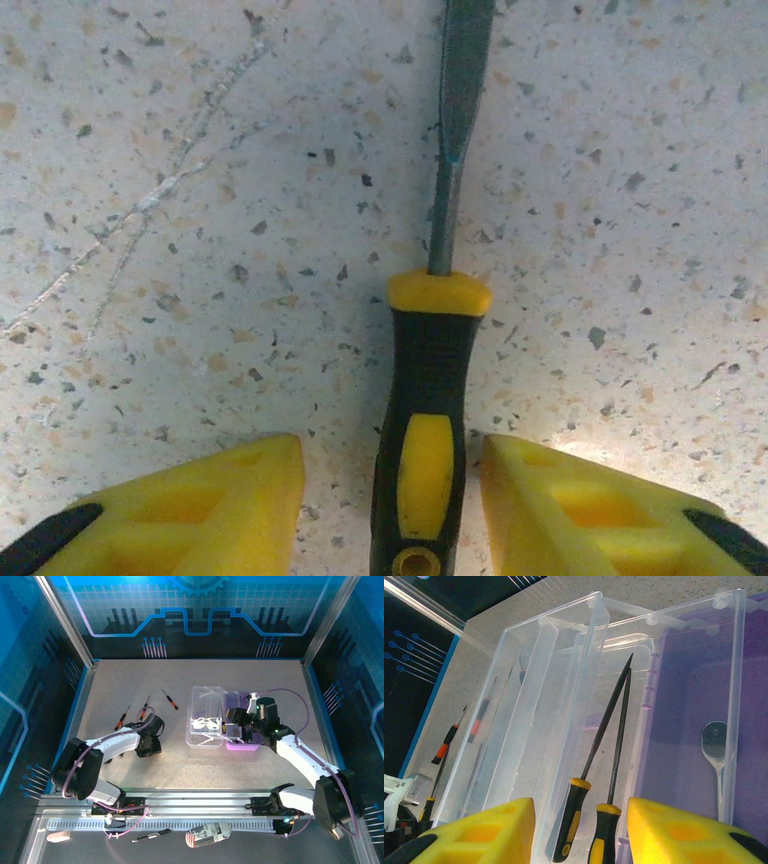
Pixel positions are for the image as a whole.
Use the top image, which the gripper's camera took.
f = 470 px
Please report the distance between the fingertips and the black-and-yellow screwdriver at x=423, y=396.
2 centimeters
